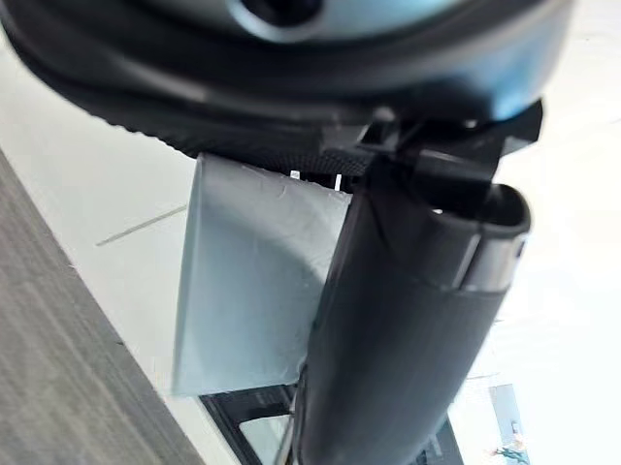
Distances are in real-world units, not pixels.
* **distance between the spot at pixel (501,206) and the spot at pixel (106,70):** 6.9 centimetres
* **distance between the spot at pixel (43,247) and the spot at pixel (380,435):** 86.7 centimetres
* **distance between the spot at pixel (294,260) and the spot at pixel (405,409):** 4.9 centimetres
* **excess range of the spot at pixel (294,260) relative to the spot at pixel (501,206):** 3.6 centimetres
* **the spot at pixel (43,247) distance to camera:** 65.6 centimetres
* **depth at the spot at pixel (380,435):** 6.8 centimetres
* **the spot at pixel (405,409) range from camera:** 6.5 centimetres
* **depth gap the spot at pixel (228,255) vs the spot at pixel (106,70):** 4.0 centimetres
